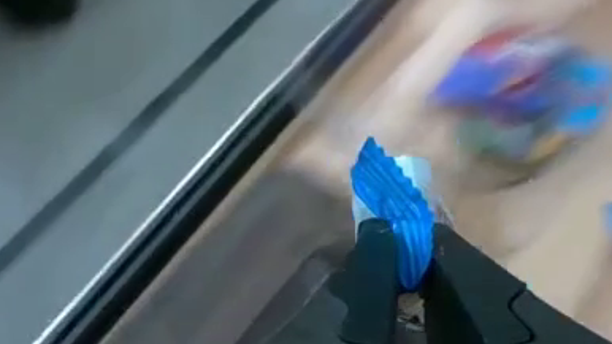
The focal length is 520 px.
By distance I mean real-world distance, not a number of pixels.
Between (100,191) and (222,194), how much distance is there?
1376 mm

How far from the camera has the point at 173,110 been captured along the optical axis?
1718mm

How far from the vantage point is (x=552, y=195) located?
0.297m

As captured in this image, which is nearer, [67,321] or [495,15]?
[67,321]

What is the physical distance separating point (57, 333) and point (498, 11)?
14.99 inches

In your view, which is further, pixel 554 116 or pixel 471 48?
pixel 471 48

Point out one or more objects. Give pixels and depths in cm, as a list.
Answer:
- blue-and-white candy [401, 233]: 9.7 cm

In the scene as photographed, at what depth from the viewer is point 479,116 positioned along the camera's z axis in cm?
32.3

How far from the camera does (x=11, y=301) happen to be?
1511 millimetres

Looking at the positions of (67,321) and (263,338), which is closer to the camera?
(263,338)

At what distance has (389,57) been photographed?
391mm

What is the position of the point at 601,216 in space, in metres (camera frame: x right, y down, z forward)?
(0.171, 0.026, 0.281)

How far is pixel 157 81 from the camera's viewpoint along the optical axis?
5.952 feet

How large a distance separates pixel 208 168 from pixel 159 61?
5.297ft

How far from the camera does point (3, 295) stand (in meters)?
1.534

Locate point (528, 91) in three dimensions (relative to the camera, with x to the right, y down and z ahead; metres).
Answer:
(0.142, -0.052, 0.313)

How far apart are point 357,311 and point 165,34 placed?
2018 mm

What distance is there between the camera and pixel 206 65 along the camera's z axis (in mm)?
1778
